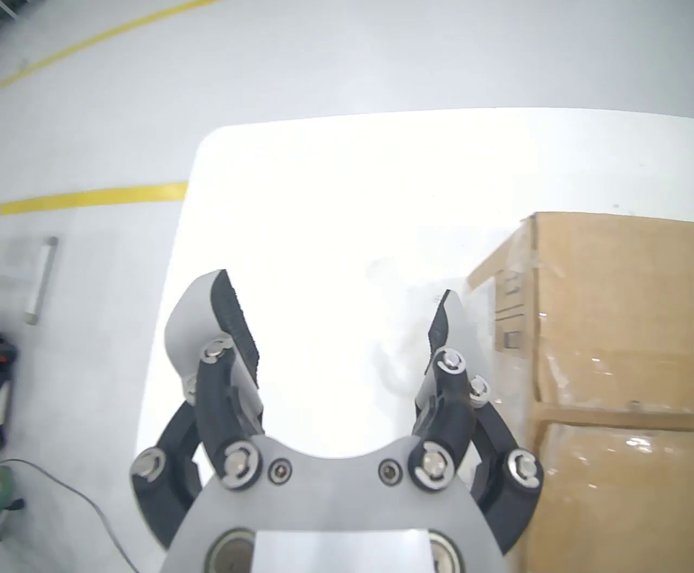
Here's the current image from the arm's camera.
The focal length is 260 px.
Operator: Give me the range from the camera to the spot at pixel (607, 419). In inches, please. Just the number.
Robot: 4.9
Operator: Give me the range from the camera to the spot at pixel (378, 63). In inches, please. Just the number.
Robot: 45.5
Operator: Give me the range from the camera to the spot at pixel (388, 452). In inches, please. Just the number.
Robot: 2.4
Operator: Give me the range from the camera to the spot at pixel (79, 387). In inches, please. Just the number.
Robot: 43.0
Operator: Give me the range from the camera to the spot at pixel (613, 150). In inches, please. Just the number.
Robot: 12.0
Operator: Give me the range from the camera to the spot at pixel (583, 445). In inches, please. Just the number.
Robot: 4.9
